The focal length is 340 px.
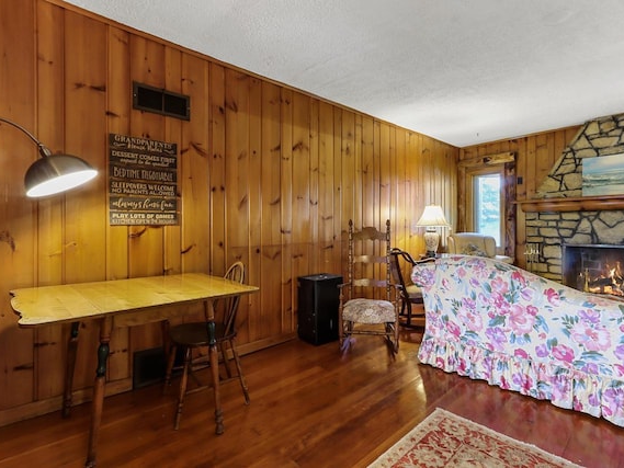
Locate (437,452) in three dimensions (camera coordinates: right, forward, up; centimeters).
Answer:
(63, 169, -111)

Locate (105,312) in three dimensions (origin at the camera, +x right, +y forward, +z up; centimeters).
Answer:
(-91, 152, -35)

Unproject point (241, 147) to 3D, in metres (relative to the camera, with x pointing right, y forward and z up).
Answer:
(-0.62, 3.03, 0.77)

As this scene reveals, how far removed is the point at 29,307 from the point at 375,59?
2845 millimetres

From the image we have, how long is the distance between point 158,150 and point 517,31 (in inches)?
108

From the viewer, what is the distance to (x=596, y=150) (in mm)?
4383

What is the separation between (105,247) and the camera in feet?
7.69

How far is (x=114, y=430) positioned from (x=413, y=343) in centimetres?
248

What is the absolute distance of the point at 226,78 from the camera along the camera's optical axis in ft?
9.60

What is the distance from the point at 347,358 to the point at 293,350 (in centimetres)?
53

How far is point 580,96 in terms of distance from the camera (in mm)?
3609

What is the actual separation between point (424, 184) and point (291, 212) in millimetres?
2712

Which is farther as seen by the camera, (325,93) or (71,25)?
(325,93)

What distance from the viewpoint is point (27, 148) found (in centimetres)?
208

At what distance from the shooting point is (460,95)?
141 inches

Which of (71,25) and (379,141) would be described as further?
(379,141)

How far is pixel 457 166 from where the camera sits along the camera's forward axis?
19.4ft

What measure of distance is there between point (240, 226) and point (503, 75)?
9.16 ft

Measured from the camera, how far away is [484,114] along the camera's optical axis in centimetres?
418

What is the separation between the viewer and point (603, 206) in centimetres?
425

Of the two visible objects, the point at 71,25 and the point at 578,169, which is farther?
the point at 578,169

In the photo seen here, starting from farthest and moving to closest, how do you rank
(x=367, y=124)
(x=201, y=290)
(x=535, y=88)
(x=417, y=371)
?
(x=367, y=124), (x=535, y=88), (x=417, y=371), (x=201, y=290)

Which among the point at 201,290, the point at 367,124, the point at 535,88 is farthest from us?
the point at 367,124
